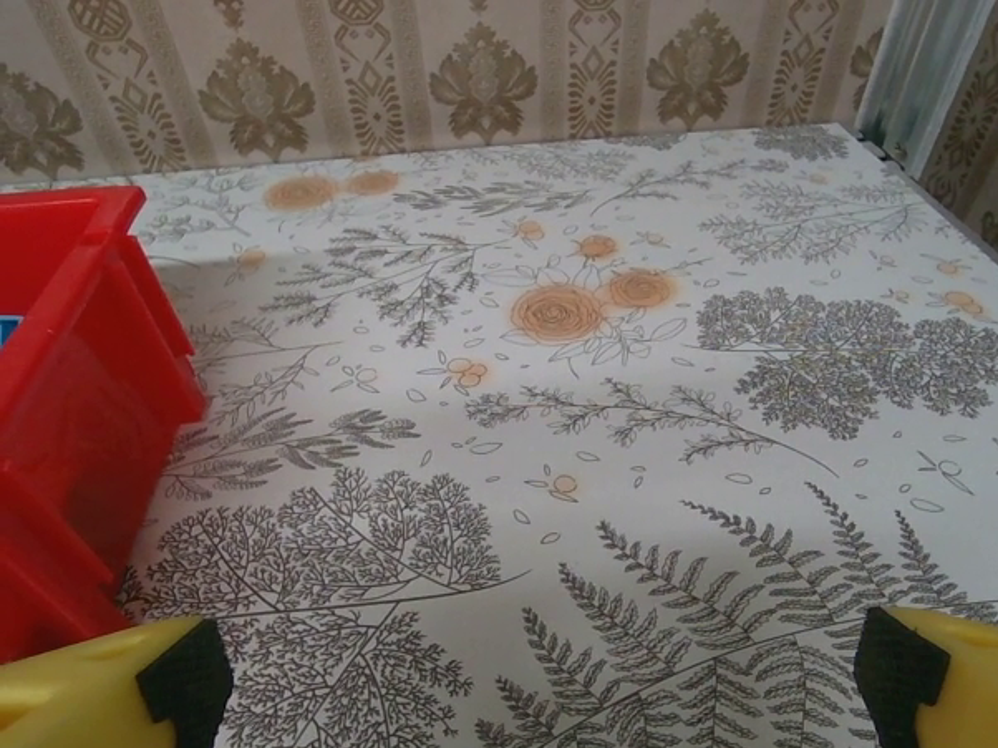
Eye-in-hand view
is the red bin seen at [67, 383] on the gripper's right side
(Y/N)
N
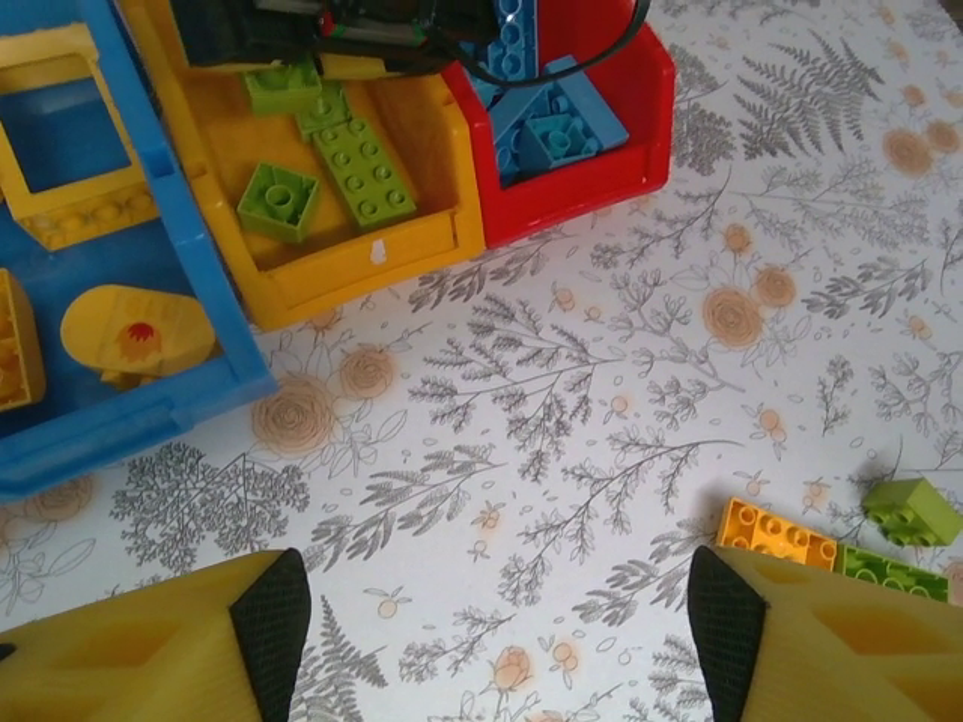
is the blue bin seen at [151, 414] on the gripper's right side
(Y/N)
N
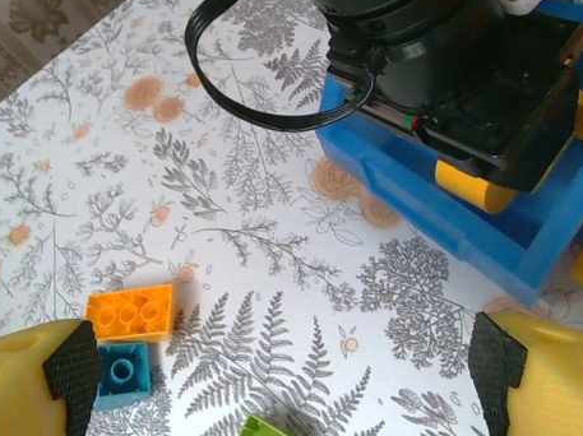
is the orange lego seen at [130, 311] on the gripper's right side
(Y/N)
N
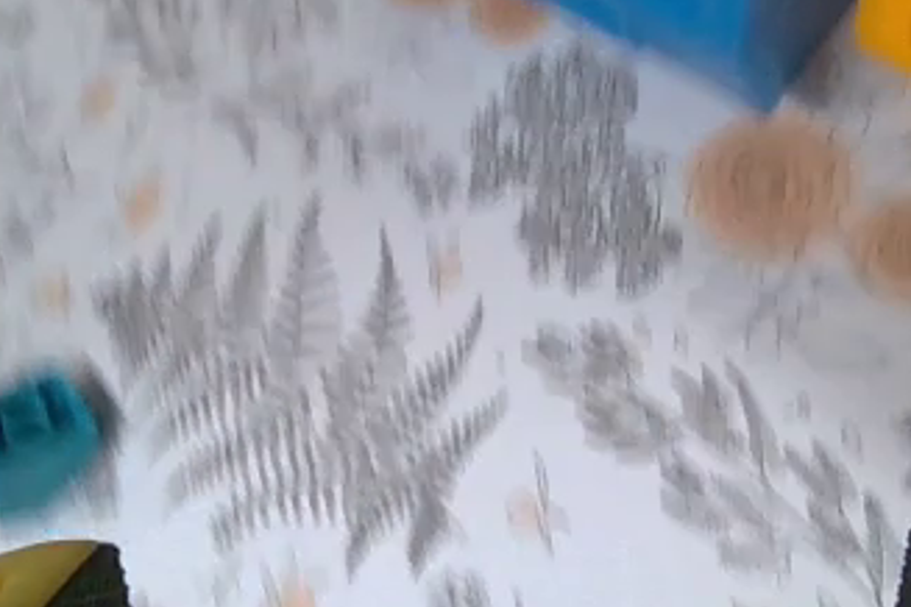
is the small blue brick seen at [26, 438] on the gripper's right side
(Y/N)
N
